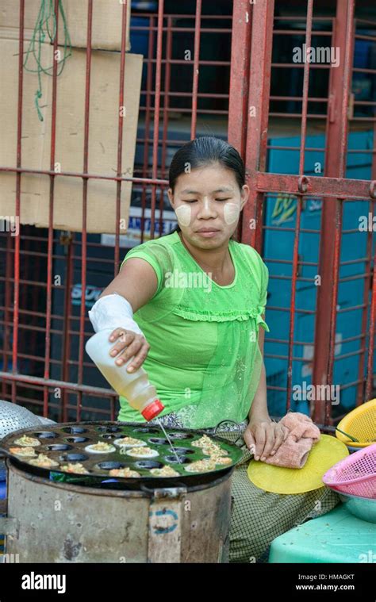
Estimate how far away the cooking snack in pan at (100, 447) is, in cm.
253.7
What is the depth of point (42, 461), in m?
2.354
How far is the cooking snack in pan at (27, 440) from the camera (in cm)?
255.8
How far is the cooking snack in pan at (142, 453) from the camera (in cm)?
253.1
